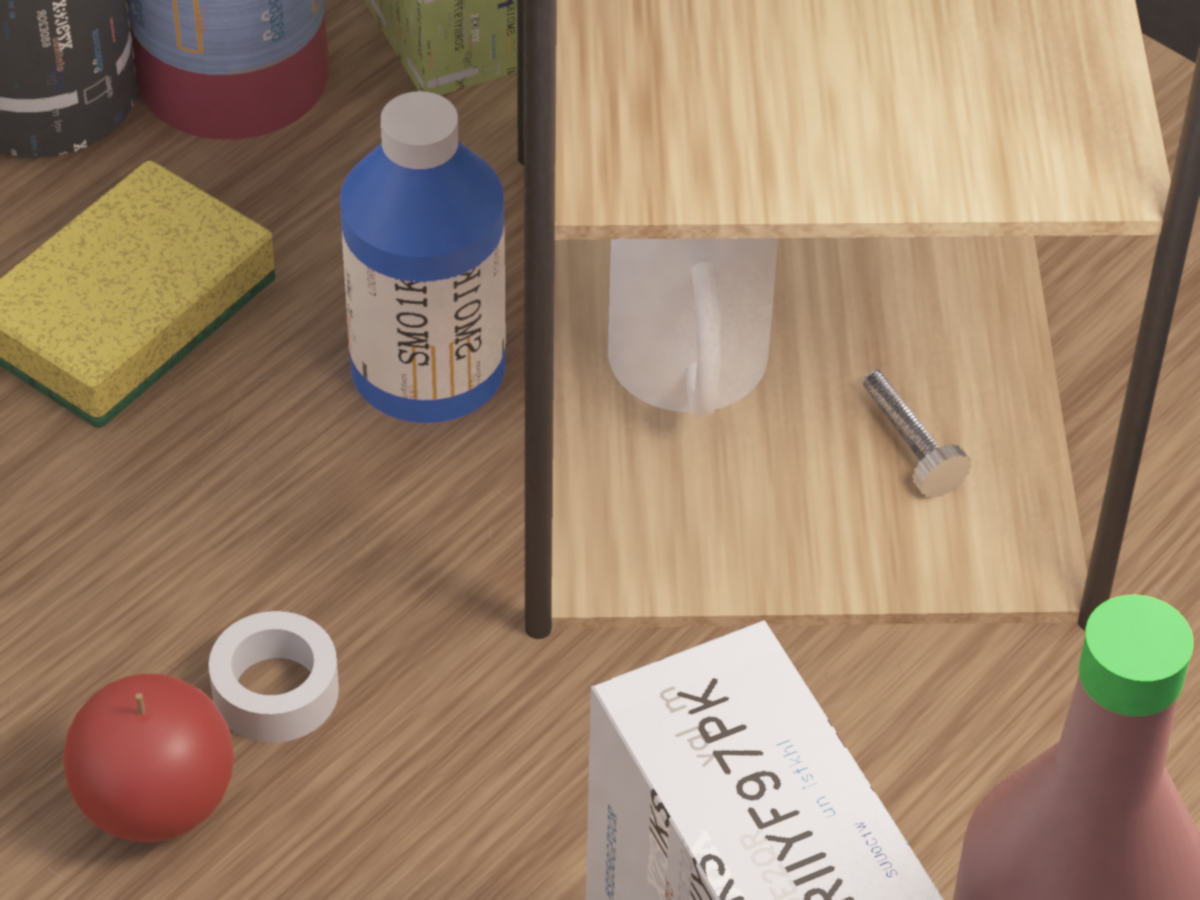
camera-to-sponge @ (128, 292) distance: 1.4 m.
camera-to-bolt @ (933, 459) distance: 1.3 m.
camera-to-bottle @ (424, 267) distance: 1.3 m.
